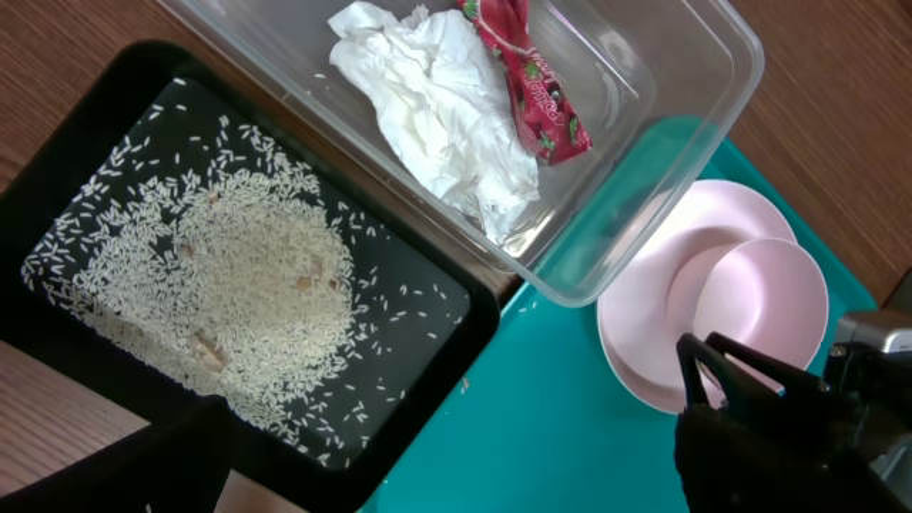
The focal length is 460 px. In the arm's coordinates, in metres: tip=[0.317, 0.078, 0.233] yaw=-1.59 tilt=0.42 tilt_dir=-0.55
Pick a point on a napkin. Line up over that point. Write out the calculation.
Napkin: pixel (429, 100)
Spot straight below the gripper: (381, 272)
Gap right in the image ≈ 0.028 m
Gap up in the image ≈ 0.113 m
Image right, in the arm's axes = (cos(yaw), sin(yaw)) = (cos(-1.59), sin(-1.59)) = (-0.019, -1.000)
Image up, in the arm's axes = (-sin(yaw), cos(yaw)) = (1.000, -0.019)
Move = gap right * image right + gap up * image up = 0.028 * (-0.019, -1.000) + 0.113 * (1.000, -0.019) = (0.112, -0.030) m
Target = tip + move = (0.317, 0.078) + (0.112, -0.030) = (0.429, 0.048) m
Distance to move = sqrt(0.112^2 + (-0.030)^2) = 0.116 m
Lined up before the move (within 0.02 m)? 0.116 >= 0.02, so no
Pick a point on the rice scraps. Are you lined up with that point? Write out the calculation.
Rice scraps: pixel (215, 287)
Spot straight below the gripper: (381, 272)
Gap right in the image ≈ -0.109 m
Gap up in the image ≈ -0.008 m
Image right, in the arm's axes = (cos(yaw), sin(yaw)) = (cos(-1.59), sin(-1.59)) = (-0.019, -1.000)
Image up, in the arm's axes = (-sin(yaw), cos(yaw)) = (1.000, -0.019)
Move = gap right * image right + gap up * image up = -0.109 * (-0.019, -1.000) + (-0.008) * (1.000, -0.019) = (-0.006, 0.109) m
Target = tip + move = (0.317, 0.078) + (-0.006, 0.109) = (0.311, 0.187) m
Distance to move = sqrt((-0.006)^2 + 0.109^2) = 0.109 m
Lined up (within 0.02 m)? 0.109 >= 0.02, so no
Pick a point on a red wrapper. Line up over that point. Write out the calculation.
Red wrapper: pixel (535, 86)
Spot straight below the gripper: (381, 272)
Gap right in the image ≈ 0.089 m
Gap up in the image ≈ 0.120 m
Image right, in the arm's axes = (cos(yaw), sin(yaw)) = (cos(-1.59), sin(-1.59)) = (-0.019, -1.000)
Image up, in the arm's axes = (-sin(yaw), cos(yaw)) = (1.000, -0.019)
Move = gap right * image right + gap up * image up = 0.089 * (-0.019, -1.000) + 0.120 * (1.000, -0.019) = (0.118, -0.091) m
Target = tip + move = (0.317, 0.078) + (0.118, -0.091) = (0.435, -0.013) m
Distance to move = sqrt(0.118^2 + (-0.091)^2) = 0.149 m
Lined up before the move (within 0.02 m)? 0.149 >= 0.02, so no
